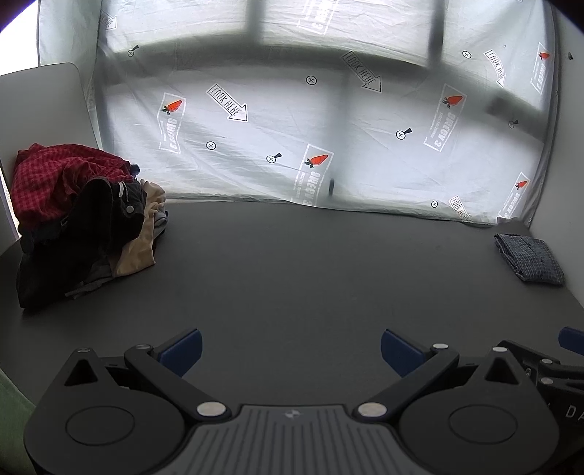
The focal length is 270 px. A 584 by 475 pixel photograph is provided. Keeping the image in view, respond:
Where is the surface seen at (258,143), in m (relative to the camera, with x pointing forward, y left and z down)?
(0.752, 0.095, -0.364)

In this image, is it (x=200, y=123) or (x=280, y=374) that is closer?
(x=280, y=374)

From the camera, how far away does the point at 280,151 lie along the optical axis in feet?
2.510

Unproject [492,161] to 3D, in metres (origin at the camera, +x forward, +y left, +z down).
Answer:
(0.727, -0.727, -0.377)

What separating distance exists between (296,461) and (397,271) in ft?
2.061

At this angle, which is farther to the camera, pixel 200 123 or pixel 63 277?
pixel 200 123

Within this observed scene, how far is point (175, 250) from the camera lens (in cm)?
62.9

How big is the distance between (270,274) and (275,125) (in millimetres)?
447

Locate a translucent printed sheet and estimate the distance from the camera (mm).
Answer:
(310, 128), 716 mm

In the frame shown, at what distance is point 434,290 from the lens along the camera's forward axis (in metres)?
0.568

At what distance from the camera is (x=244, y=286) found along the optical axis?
54.5 centimetres

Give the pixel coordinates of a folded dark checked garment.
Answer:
(527, 263)

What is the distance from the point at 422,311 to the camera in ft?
1.679

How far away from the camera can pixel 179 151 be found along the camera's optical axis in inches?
29.92

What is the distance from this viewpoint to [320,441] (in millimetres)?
50

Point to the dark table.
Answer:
(292, 263)

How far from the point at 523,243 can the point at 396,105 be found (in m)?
0.643

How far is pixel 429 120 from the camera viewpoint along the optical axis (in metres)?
0.652

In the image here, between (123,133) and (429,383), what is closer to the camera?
(429,383)

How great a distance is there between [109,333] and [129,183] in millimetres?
329
